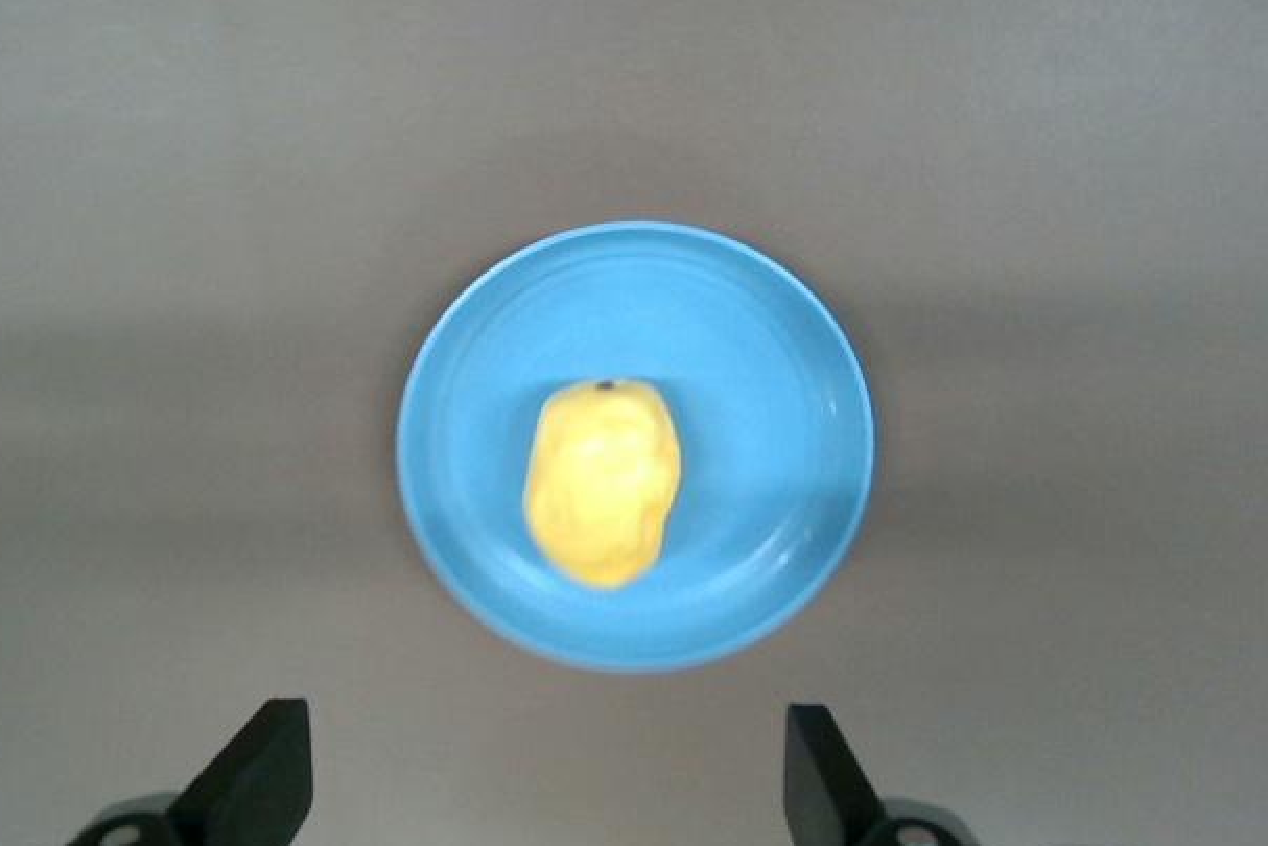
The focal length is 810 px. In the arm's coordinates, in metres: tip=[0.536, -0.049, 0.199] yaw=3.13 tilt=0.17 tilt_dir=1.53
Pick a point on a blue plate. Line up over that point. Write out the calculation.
Blue plate: pixel (675, 308)
Spot straight below the gripper: (578, 463)
Gap right in the picture ≈ 0.039 m
Gap up in the picture ≈ 0.055 m
Picture right, in the arm's axes = (cos(yaw), sin(yaw)) = (cos(3.13), sin(3.13)) = (-1.000, 0.012)
Picture up, in the arm's axes = (-sin(yaw), cos(yaw)) = (-0.012, -1.000)
Move = gap right × picture right + gap up × picture up = 0.039 × (-1.000, 0.012) + 0.055 × (-0.012, -1.000) = (-0.040, -0.055) m
Target = tip + move = (0.536, -0.049) + (-0.040, -0.055) = (0.496, -0.104) m
Length of the move = √((-0.040)² + (-0.055)²) = 0.068 m
Lined up before moving (within 0.02 m)? 0.068 ≥ 0.02, so no
